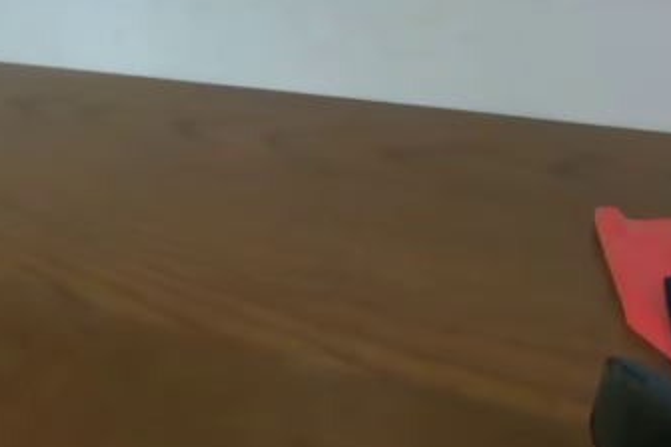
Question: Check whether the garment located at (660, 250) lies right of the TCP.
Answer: Yes.

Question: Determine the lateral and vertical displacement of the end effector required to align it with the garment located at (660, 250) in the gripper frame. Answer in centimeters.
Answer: Right 24.0 centimeters; down 13.5 centimeters.

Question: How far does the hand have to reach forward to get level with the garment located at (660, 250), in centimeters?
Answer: 27.5 centimeters.

